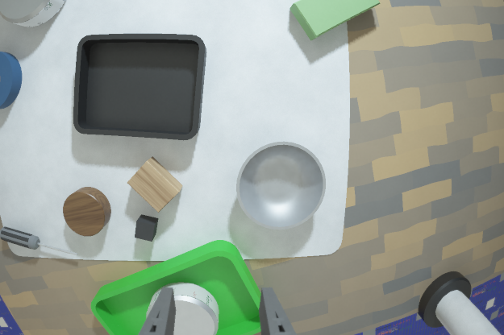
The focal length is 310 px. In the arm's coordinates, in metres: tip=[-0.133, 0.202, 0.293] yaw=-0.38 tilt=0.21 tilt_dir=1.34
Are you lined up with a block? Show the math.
Block: at (155, 184)
Where the gripper would land: (223, 176)
Offset right in the picture: about -0.066 m
Offset up in the picture: about -0.002 m
Picture right, in the arm's axes = (cos(yaw), sin(yaw)) = (cos(-0.38), sin(-0.38)) = (0.929, -0.371)
Picture up, in the arm's axes = (-sin(yaw), cos(yaw)) = (0.371, 0.929)
Move = offset right * picture right + offset up * picture up = -0.066 * (0.929, -0.371) + (-0.002) * (0.371, 0.929) = (-0.062, 0.023) m
Target = tip + move = (-0.133, 0.202) + (-0.062, 0.023) = (-0.195, 0.225) m
Length of the move = sqrt((-0.062)^2 + 0.023^2) = 0.066 m
Lined up (within 0.02 m)? 0.066 >= 0.02, so no
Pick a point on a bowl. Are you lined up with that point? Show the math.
Bowl: at (281, 185)
Where the gripper would land: (223, 176)
Offset right in the picture: about 0.059 m
Offset up in the picture: about -0.008 m
Picture right, in the arm's axes = (cos(yaw), sin(yaw)) = (cos(-0.38), sin(-0.38)) = (0.929, -0.371)
Picture up, in the arm's axes = (-sin(yaw), cos(yaw)) = (0.371, 0.929)
Move = offset right * picture right + offset up * picture up = 0.059 * (0.929, -0.371) + (-0.008) * (0.371, 0.929) = (0.052, -0.029) m
Target = tip + move = (-0.133, 0.202) + (0.052, -0.029) = (-0.081, 0.173) m
Length of the move = sqrt(0.052^2 + (-0.029)^2) = 0.060 m
Lined up (within 0.02 m)? 0.060 >= 0.02, so no
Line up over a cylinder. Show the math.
Cylinder: at (86, 211)
Where the gripper would land: (223, 176)
Offset right in the picture: about -0.146 m
Offset up in the picture: about -0.034 m
Picture right, in the arm's axes = (cos(yaw), sin(yaw)) = (cos(-0.38), sin(-0.38)) = (0.929, -0.371)
Picture up, in the arm's axes = (-sin(yaw), cos(yaw)) = (0.371, 0.929)
Move = offset right * picture right + offset up * picture up = -0.146 * (0.929, -0.371) + (-0.034) * (0.371, 0.929) = (-0.148, 0.023) m
Target = tip + move = (-0.133, 0.202) + (-0.148, 0.023) = (-0.281, 0.225) m
Length of the move = sqrt((-0.148)^2 + 0.023^2) = 0.150 m
Lined up before moving (within 0.02 m)? 0.150 >= 0.02, so no
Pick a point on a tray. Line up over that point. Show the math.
Tray: at (204, 275)
Where the gripper would land: (223, 176)
Offset right in the picture: about -0.021 m
Offset up in the picture: about -0.116 m
Picture right, in the arm's axes = (cos(yaw), sin(yaw)) = (cos(-0.38), sin(-0.38)) = (0.929, -0.371)
Picture up, in the arm's axes = (-sin(yaw), cos(yaw)) = (0.371, 0.929)
Move = offset right * picture right + offset up * picture up = -0.021 * (0.929, -0.371) + (-0.116) * (0.371, 0.929) = (-0.063, -0.100) m
Target = tip + move = (-0.133, 0.202) + (-0.063, -0.100) = (-0.196, 0.102) m
Length of the move = sqrt((-0.063)^2 + (-0.100)^2) = 0.118 m
Lined up before moving (within 0.02 m)? 0.118 >= 0.02, so no
